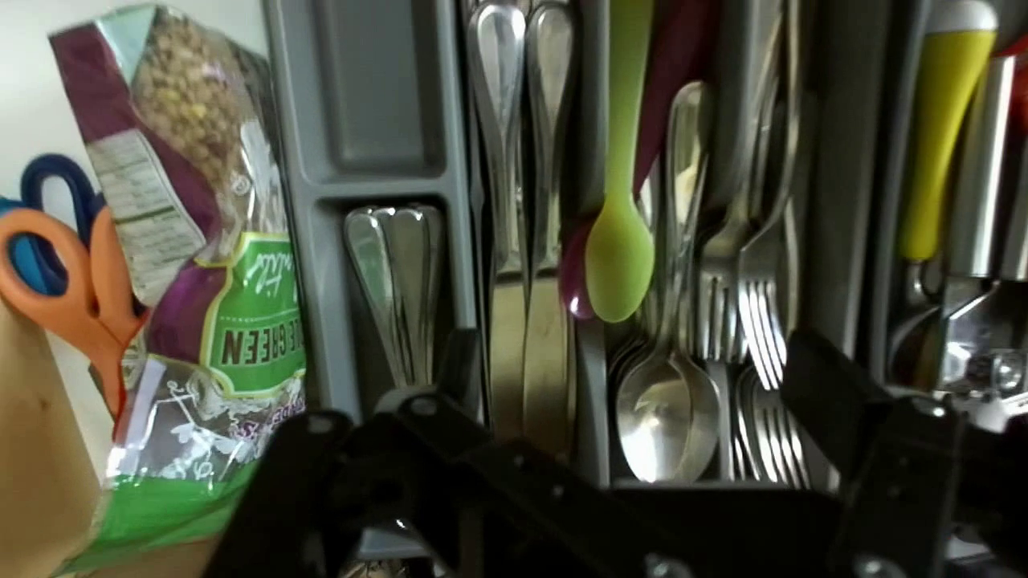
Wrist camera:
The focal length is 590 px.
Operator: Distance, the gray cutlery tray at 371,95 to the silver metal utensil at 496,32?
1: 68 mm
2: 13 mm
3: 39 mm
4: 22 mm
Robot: 1
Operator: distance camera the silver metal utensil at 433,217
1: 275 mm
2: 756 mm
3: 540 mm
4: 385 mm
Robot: 1
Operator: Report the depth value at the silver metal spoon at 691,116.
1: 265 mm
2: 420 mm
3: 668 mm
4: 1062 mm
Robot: 1
